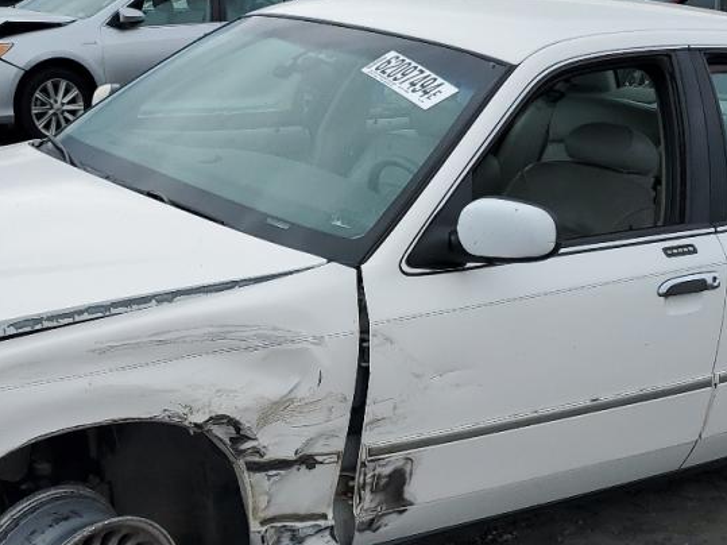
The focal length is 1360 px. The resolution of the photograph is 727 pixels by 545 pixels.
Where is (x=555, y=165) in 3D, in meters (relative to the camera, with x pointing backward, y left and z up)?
(-4.03, -0.55, 0.31)

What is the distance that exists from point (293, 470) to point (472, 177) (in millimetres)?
900

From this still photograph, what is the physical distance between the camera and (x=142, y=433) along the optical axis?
3324 mm

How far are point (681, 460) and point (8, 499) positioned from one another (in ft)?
6.84

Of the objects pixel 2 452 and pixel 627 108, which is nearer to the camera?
pixel 2 452

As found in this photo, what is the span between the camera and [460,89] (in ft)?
12.3

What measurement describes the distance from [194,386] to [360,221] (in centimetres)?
67

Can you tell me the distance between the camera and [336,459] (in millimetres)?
3361

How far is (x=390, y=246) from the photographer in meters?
3.40

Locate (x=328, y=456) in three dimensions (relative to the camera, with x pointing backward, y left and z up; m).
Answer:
(-3.34, 0.09, -0.45)

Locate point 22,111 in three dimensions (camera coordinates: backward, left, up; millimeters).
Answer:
(-11263, 2823, 1329)

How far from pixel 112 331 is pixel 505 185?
4.40ft

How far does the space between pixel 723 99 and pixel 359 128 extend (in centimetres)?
117

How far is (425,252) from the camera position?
11.3ft

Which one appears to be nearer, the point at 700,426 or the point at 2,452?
the point at 2,452

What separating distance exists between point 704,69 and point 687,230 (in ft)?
1.68

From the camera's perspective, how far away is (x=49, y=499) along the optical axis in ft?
10.1

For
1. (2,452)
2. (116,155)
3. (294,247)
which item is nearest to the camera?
(2,452)

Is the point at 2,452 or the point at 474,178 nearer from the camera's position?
the point at 2,452

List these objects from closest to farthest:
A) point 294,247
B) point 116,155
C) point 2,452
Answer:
point 2,452
point 294,247
point 116,155

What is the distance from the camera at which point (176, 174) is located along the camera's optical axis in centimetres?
386

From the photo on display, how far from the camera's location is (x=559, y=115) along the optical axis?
4014mm

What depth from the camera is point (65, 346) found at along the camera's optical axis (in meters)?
2.90
